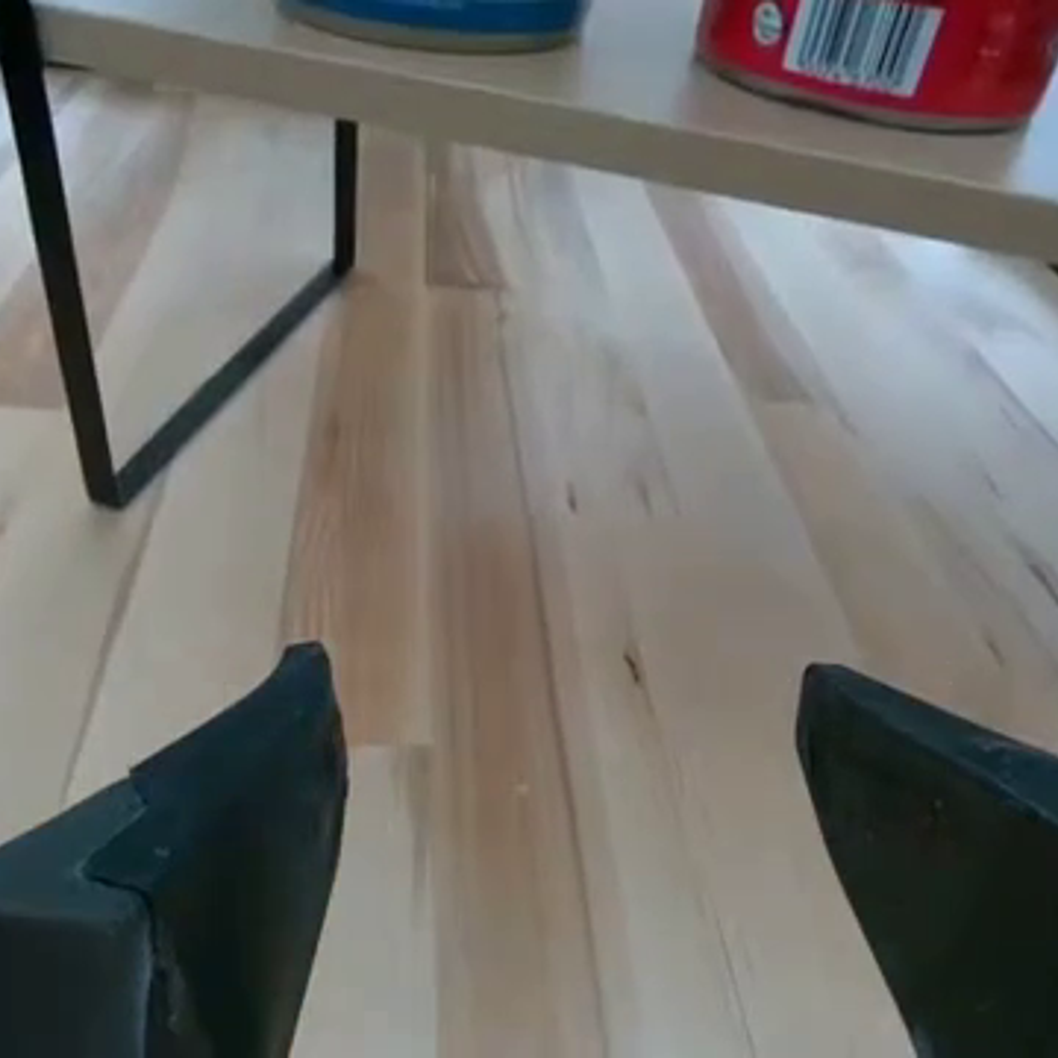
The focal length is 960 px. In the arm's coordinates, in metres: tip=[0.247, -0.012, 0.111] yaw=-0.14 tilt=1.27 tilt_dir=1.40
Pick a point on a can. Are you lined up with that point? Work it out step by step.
Can: pixel (924, 63)
Where the gripper would land if lowered vertically: below the image
Gap right in the image ≈ 0.073 m
Gap up in the image ≈ 0.144 m
Image right, in the arm's axes = (cos(yaw), sin(yaw)) = (cos(-0.14), sin(-0.14)) = (0.990, -0.140)
Image up, in the arm's axes = (-sin(yaw), cos(yaw)) = (0.140, 0.990)
Move = gap right × image right + gap up × image up = 0.073 × (0.990, -0.140) + 0.144 × (0.140, 0.990) = (0.092, 0.132) m
New position = tip + move = (0.247, -0.012) + (0.092, 0.132) = (0.339, 0.120) m
Length of the move = √(0.092² + 0.132²) = 0.161 m
Lined up (within 0.02 m)? 0.161 ≥ 0.02, so no
